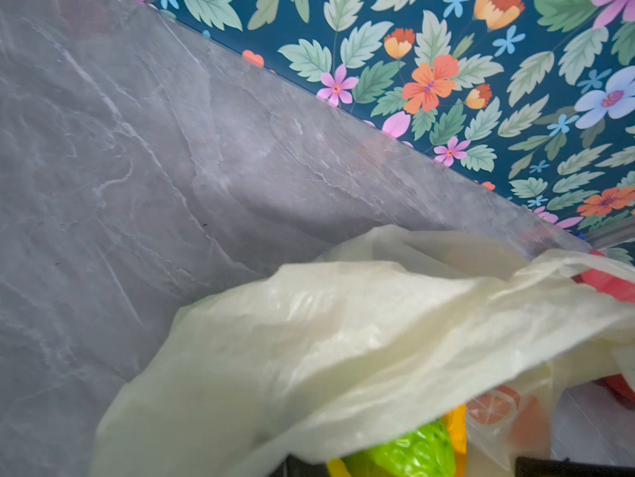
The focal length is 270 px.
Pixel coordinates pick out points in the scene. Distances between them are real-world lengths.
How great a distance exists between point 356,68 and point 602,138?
1.427 ft

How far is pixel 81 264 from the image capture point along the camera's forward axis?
162 millimetres

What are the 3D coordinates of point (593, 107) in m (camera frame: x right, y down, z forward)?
(0.418, -0.187, 0.464)

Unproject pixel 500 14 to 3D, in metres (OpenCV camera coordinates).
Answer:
(0.224, -0.260, 0.364)

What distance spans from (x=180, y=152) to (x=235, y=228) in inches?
3.46

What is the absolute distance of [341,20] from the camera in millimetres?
358

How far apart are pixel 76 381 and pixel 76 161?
15.1 cm

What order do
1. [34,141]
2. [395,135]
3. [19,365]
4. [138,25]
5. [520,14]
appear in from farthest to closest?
[395,135]
[520,14]
[138,25]
[34,141]
[19,365]

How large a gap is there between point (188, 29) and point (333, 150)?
235 mm

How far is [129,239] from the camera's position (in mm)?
184

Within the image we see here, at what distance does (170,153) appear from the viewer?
233 millimetres

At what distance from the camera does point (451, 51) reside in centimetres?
39.3

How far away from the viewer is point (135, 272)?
0.177 metres

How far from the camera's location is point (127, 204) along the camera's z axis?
0.637ft

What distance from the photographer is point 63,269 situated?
156mm

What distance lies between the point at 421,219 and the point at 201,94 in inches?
12.47

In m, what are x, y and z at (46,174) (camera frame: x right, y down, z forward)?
(-0.199, -0.044, 0.173)

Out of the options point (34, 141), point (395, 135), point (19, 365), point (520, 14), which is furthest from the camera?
point (395, 135)

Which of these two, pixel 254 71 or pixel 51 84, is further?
pixel 254 71

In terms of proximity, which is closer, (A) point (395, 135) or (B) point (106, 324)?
(B) point (106, 324)

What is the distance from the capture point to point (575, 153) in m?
0.530

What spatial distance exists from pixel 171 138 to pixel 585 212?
821 millimetres

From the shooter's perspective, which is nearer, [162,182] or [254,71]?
[162,182]
